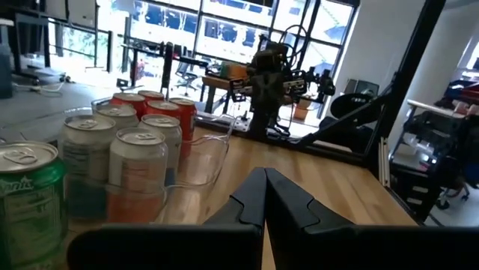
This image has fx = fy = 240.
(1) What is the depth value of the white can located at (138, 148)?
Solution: ~27.1 centimetres
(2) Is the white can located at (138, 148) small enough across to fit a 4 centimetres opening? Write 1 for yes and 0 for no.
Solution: 0
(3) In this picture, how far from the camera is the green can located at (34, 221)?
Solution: ~19.8 centimetres
